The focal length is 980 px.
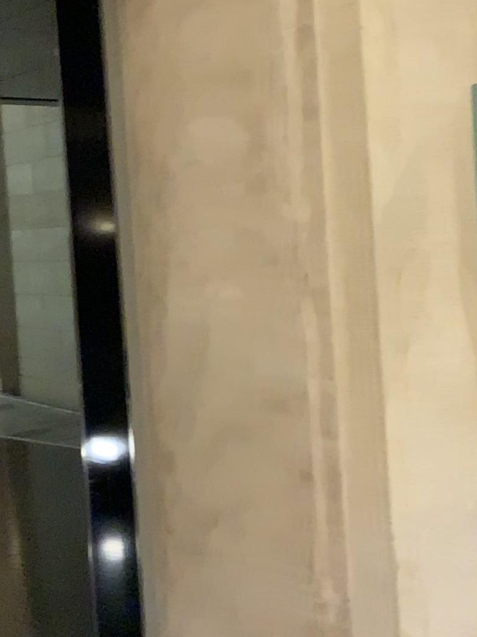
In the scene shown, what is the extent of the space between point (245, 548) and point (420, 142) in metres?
1.24

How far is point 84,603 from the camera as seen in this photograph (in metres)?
3.68

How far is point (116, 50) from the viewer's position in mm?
2931

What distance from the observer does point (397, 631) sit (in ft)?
8.69

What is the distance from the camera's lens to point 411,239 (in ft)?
8.57

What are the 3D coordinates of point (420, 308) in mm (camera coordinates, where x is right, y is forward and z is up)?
(492, 2646, 27)

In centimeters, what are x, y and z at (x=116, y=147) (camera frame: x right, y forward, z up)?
(-37, 297, 52)

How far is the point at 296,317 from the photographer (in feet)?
8.70

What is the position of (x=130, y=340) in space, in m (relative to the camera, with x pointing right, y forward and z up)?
(-0.33, 3.01, -0.07)

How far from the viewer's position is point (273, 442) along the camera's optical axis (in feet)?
8.96

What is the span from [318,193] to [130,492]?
116cm

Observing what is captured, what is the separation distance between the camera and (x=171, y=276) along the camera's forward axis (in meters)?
2.90

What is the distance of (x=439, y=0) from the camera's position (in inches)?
104

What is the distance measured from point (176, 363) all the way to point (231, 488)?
39 cm

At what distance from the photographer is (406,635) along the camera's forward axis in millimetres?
2648

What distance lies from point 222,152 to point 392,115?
49 cm
